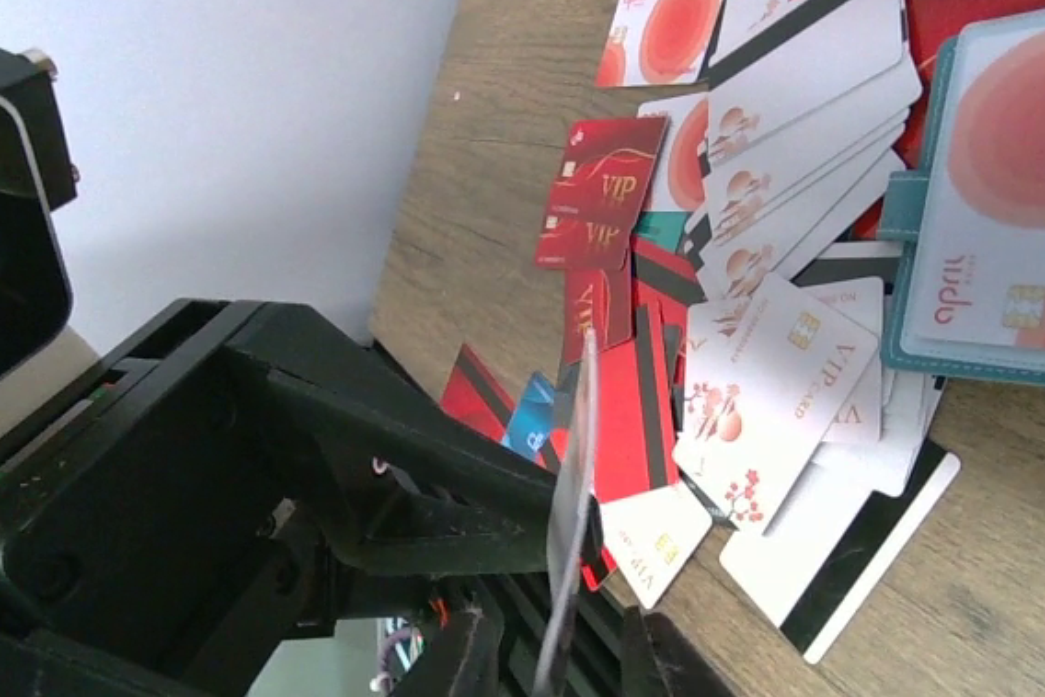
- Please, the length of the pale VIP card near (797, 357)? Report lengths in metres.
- 0.083 metres
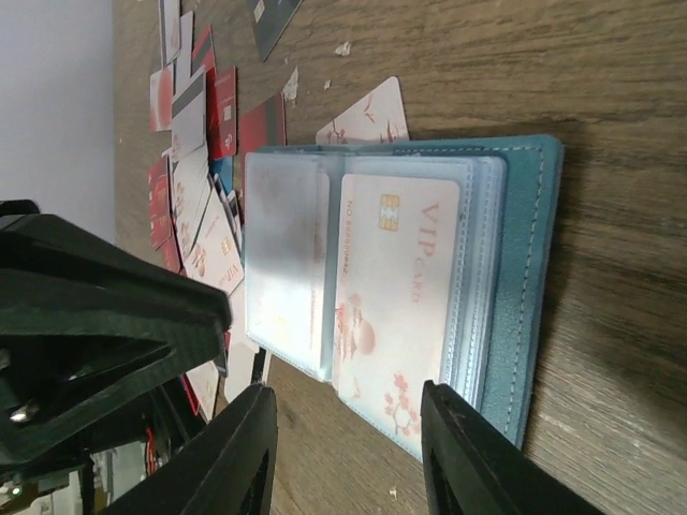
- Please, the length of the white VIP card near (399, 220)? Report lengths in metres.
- 0.085 metres
